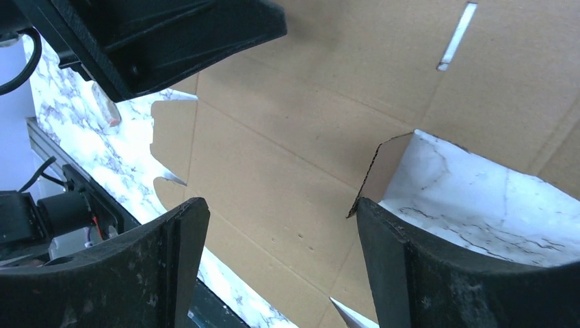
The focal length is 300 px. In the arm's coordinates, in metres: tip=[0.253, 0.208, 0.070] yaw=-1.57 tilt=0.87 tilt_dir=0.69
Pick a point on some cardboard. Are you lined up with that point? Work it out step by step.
Cardboard: at (327, 91)
Where the gripper would land if it went straight down: (337, 177)
Offset right in the image ≈ -0.008 m
Offset up in the image ≈ 0.054 m
Image right, in the arm's axes = (cos(yaw), sin(yaw)) = (cos(-1.57), sin(-1.57)) = (0.001, -1.000)
Image up, in the arm's axes = (-sin(yaw), cos(yaw)) = (1.000, 0.001)
Move = offset right * image right + offset up * image up = -0.008 * (0.001, -1.000) + 0.054 * (1.000, 0.001) = (0.054, 0.008) m
Goal = tip + move = (0.253, 0.208) + (0.054, 0.008) = (0.307, 0.216) m
Distance to move = sqrt(0.054^2 + 0.008^2) = 0.055 m
Lined up (within 0.02 m)? 0.055 >= 0.02, so no
